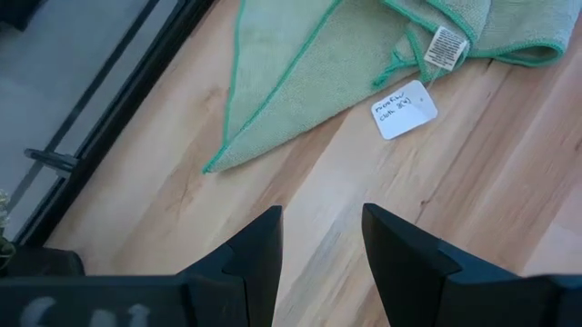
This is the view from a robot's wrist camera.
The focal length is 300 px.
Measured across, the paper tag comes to 5 cm.
